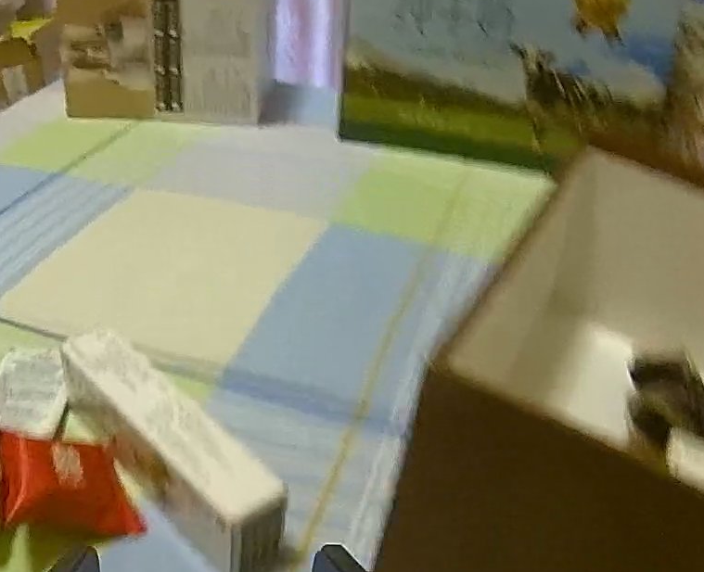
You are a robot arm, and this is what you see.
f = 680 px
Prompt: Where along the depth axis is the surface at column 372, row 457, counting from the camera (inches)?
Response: 12 inches

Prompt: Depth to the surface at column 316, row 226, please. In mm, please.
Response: 461 millimetres

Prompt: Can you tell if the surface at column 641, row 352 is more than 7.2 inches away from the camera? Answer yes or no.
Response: yes

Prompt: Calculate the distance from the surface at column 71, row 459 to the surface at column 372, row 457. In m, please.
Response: 0.13 metres

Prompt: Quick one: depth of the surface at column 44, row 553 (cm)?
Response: 23 centimetres

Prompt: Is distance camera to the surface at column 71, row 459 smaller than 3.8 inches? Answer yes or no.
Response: no

